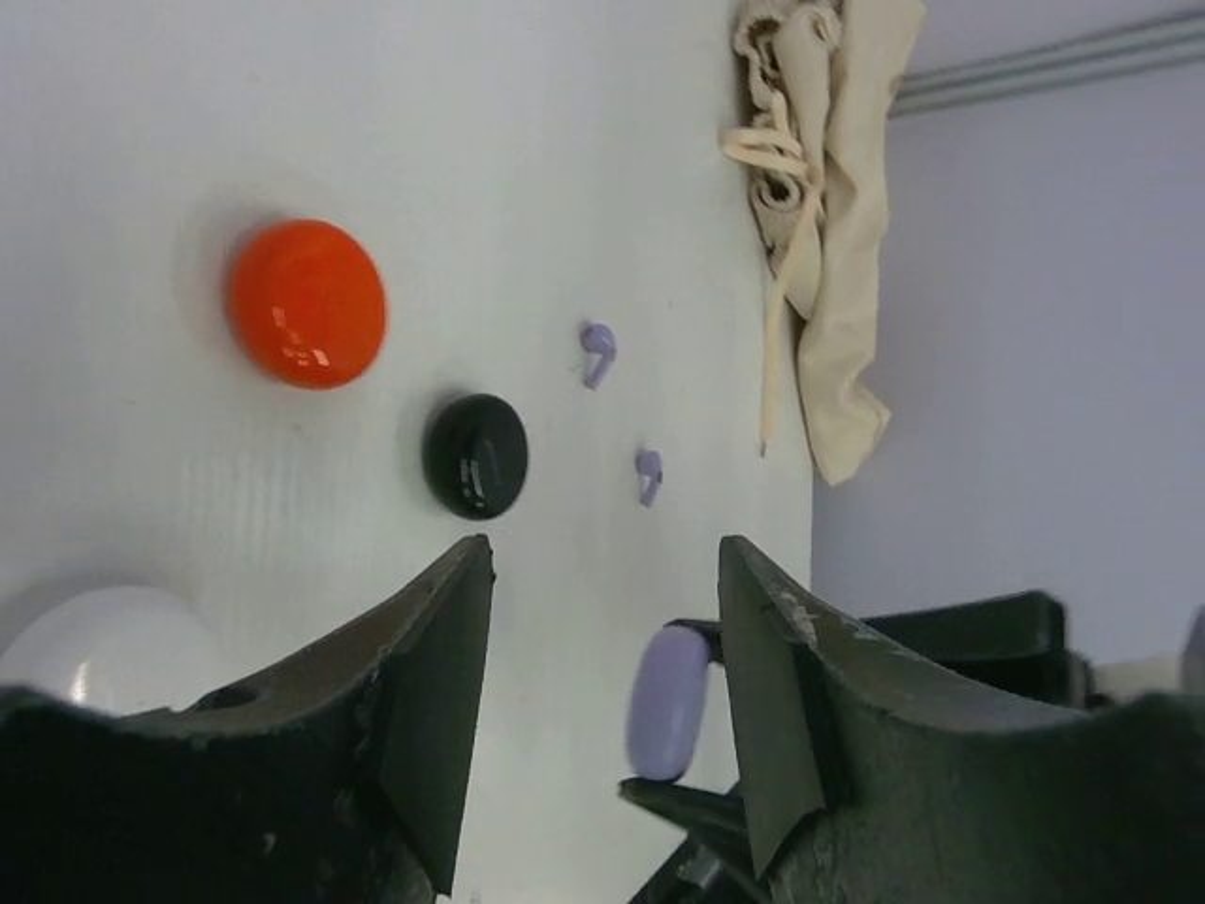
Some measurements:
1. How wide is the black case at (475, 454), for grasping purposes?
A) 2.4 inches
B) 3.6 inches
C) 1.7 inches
C
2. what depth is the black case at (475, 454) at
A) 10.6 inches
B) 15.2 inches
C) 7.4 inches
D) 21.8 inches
A
